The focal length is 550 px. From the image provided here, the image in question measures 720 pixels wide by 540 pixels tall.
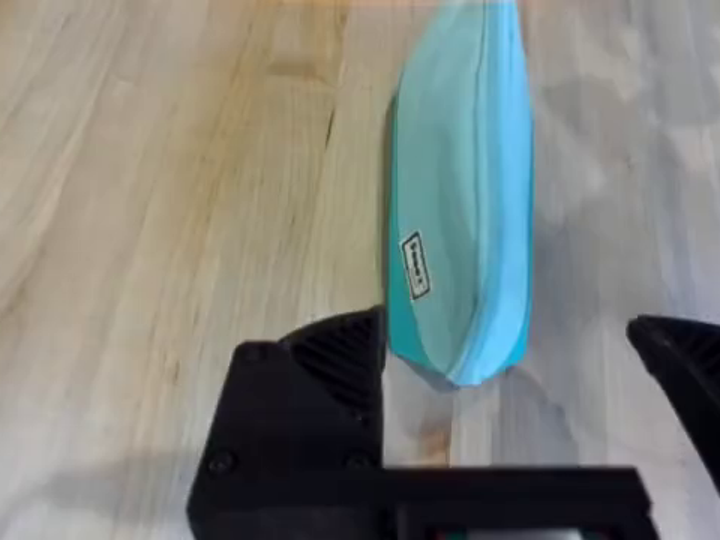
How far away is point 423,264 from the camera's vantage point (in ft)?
0.89

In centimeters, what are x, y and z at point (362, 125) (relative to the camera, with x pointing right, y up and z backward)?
(0.2, 9.4, -35.5)

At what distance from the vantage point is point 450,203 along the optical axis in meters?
0.26

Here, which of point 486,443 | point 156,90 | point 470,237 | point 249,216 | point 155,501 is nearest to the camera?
point 470,237

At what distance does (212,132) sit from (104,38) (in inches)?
3.72

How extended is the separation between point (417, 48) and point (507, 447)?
23.5cm

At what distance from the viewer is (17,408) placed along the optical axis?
0.901 feet

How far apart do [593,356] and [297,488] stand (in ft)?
0.87

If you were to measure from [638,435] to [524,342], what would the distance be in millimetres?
91

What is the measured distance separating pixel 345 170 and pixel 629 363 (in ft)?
0.68

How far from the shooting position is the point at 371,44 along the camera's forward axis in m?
0.38

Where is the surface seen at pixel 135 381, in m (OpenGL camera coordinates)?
(-0.113, -0.057, -0.284)

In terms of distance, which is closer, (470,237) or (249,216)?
(470,237)

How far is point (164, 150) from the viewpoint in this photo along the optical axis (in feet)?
1.09

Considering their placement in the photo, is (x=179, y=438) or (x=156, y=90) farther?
(x=156, y=90)

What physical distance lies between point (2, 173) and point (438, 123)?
241 mm

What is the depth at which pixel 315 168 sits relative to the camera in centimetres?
33.9

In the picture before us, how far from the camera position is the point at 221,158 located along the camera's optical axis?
0.33 meters

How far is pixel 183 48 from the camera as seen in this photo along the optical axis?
359 millimetres

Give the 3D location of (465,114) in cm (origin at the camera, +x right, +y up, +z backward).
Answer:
(5.1, 7.4, -26.0)

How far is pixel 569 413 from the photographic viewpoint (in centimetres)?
30.3

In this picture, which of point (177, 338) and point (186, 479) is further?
point (177, 338)

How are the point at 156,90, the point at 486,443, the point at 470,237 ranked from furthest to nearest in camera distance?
the point at 156,90
the point at 486,443
the point at 470,237
